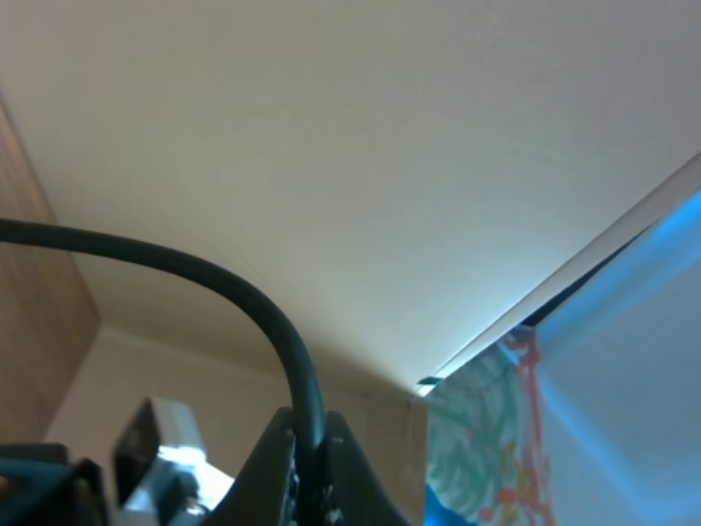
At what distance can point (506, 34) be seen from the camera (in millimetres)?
402

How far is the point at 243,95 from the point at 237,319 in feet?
1.68

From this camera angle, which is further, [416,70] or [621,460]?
[621,460]

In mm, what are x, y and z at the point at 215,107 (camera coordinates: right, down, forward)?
(-146, -167, 499)

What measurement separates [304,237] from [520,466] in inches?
85.93

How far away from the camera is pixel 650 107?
1.446 ft

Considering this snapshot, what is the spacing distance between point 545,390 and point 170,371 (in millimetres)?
2242

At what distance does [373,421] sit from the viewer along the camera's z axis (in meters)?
1.06

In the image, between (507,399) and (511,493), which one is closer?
(511,493)

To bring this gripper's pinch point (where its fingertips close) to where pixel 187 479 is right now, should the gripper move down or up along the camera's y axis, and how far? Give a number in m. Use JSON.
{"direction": "down", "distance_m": 0.067}

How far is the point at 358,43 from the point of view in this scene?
1.387 ft

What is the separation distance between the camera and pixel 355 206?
0.59 m

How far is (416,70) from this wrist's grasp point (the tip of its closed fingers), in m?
0.41

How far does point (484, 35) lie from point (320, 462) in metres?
0.41

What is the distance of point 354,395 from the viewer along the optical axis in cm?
108.1

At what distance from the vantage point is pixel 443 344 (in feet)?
2.77

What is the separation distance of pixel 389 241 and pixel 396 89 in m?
0.23

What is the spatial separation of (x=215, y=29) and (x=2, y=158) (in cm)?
35.4

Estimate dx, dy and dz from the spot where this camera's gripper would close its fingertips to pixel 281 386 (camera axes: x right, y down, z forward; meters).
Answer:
(-0.148, 0.242, 0.956)

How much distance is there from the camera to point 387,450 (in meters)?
1.03

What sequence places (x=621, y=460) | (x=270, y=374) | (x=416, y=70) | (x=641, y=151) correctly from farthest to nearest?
1. (x=621, y=460)
2. (x=270, y=374)
3. (x=641, y=151)
4. (x=416, y=70)

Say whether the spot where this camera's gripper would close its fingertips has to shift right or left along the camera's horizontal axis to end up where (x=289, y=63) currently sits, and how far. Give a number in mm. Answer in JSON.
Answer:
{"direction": "left", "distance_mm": 50}

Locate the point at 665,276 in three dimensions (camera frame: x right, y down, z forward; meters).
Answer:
(1.330, 0.059, 2.103)

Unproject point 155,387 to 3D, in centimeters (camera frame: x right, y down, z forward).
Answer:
(-42.4, 27.1, 99.4)

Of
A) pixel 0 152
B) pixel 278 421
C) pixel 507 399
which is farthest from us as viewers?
pixel 507 399

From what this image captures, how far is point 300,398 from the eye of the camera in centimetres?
8.6

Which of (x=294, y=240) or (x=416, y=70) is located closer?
(x=416, y=70)
